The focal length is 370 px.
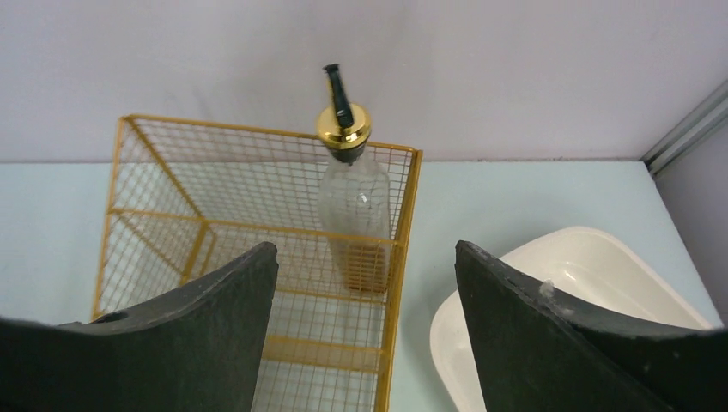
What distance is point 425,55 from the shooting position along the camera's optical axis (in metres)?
0.43

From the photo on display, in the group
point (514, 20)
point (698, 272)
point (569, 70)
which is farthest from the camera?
point (698, 272)

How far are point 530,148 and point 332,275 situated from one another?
365 millimetres

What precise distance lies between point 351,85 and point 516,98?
0.720 feet

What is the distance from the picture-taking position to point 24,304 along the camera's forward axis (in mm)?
465

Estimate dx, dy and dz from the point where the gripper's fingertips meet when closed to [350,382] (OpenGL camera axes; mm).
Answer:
(-18, -186, -278)

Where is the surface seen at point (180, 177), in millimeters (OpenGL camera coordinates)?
(-289, 47, -570)

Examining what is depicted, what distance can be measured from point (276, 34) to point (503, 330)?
0.40m

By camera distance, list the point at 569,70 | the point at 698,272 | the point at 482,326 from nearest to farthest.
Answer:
the point at 482,326 < the point at 569,70 < the point at 698,272

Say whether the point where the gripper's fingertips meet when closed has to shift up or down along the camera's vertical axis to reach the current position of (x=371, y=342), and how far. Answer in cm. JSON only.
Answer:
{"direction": "down", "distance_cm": 14.7}

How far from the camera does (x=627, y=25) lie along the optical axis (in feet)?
1.32

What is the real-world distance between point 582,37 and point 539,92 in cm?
8.2

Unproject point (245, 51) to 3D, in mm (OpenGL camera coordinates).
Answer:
(-138, 176, -415)

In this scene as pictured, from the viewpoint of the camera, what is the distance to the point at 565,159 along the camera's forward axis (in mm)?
604

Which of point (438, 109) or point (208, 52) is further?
point (438, 109)

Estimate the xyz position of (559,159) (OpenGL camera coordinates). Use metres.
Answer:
(0.316, 0.080, -0.604)

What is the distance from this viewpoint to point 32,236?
51.2 cm

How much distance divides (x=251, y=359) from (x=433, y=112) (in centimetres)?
44.9

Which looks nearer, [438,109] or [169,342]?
[169,342]

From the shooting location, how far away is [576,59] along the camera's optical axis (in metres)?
0.44

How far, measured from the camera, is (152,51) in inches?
16.13

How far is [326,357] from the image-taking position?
43.8cm

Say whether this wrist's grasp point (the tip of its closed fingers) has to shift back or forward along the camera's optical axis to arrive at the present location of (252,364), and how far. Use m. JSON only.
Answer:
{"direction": "back", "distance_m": 0.031}

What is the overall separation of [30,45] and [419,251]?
51.2 cm

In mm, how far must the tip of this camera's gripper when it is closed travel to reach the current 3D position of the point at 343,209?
139

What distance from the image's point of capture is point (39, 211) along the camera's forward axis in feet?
1.75

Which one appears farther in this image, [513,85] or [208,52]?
[513,85]
